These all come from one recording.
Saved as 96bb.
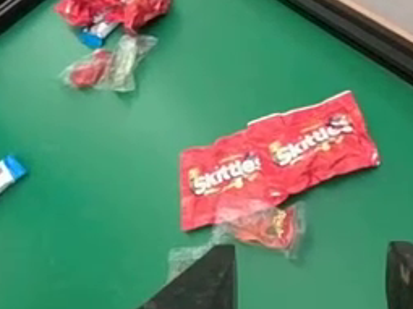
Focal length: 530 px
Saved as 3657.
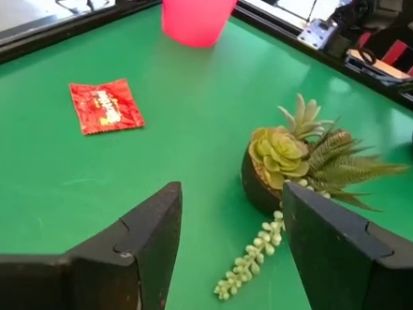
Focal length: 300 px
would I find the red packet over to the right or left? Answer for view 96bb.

Right.

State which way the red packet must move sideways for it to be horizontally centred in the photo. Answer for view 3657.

Right.

